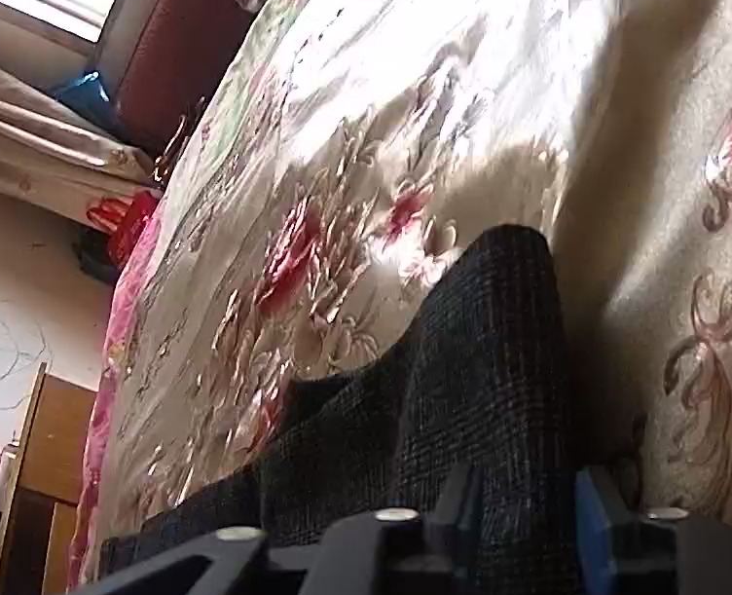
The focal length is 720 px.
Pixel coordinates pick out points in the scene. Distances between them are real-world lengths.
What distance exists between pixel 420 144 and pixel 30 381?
7.685 feet

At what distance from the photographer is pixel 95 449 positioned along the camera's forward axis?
4.054 ft

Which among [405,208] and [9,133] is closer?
[405,208]

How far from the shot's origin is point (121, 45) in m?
2.38

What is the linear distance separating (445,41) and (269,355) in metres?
0.22

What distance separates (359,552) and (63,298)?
2.77 meters

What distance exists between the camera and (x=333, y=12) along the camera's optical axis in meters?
0.71

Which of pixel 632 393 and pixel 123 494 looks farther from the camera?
pixel 123 494

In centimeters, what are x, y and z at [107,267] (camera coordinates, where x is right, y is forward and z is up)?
(-100.7, 270.1, 11.7)

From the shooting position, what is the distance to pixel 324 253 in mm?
449

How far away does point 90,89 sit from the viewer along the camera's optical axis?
2418mm

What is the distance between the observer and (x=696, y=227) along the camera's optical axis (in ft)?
0.56

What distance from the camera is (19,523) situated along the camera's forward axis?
1581 mm

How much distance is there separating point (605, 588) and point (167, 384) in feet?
2.30

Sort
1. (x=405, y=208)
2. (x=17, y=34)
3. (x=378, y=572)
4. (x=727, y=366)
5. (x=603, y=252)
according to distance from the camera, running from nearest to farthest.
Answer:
(x=378, y=572) → (x=727, y=366) → (x=603, y=252) → (x=405, y=208) → (x=17, y=34)

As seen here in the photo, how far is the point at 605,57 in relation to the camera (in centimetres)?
23.2

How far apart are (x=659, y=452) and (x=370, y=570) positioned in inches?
3.99

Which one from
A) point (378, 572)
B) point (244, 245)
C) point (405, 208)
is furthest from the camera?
point (244, 245)

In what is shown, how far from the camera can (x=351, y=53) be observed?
1.891ft

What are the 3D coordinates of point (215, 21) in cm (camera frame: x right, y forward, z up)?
(-50.9, 219.2, 86.7)

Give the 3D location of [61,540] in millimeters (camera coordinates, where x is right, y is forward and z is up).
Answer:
(-739, 1550, -553)

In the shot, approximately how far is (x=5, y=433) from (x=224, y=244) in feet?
6.09

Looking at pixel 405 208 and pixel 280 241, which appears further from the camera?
pixel 280 241
